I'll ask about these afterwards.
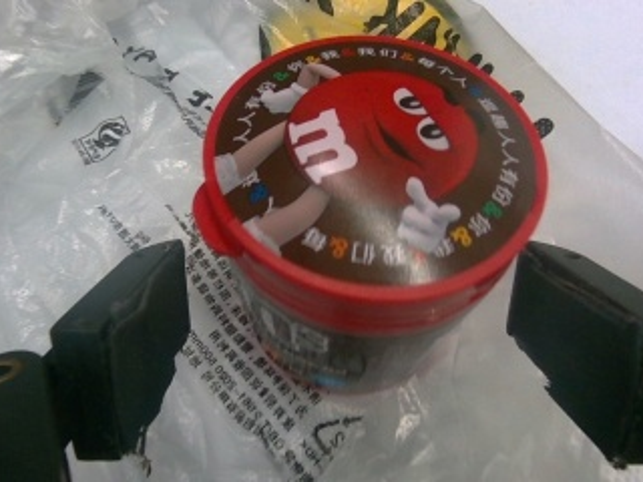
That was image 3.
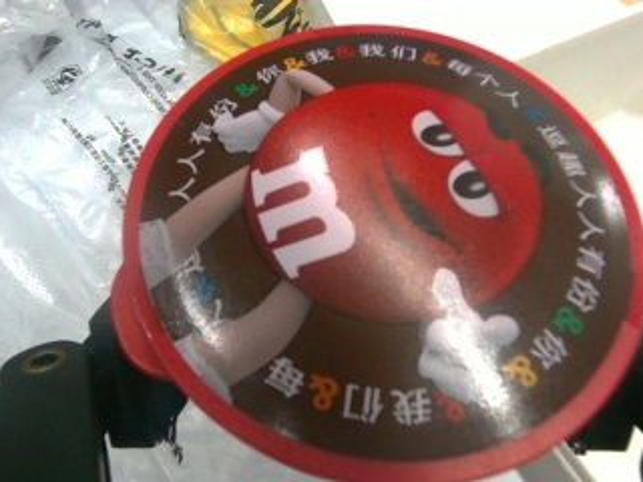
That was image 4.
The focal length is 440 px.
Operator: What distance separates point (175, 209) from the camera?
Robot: The depth is 6.8 centimetres.
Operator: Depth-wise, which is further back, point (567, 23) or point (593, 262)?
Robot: It's point (567, 23).
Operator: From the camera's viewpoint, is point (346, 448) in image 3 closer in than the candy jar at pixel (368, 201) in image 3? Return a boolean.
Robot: False
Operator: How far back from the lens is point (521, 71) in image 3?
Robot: About 20.7 centimetres.
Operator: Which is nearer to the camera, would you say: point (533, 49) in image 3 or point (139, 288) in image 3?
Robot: Point (139, 288) in image 3 is the nearer one.
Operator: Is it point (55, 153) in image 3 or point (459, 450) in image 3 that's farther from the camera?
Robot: Point (55, 153) in image 3 is deeper.
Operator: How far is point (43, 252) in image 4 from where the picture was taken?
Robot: I'd say 16.3 centimetres.
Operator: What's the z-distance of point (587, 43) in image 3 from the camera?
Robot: The depth is 22.0 centimetres.
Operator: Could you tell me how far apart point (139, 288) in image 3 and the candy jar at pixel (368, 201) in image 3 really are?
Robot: Somewhere around 4.2 centimetres.
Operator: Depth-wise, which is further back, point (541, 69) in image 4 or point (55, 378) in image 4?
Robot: Point (541, 69) in image 4, by depth.
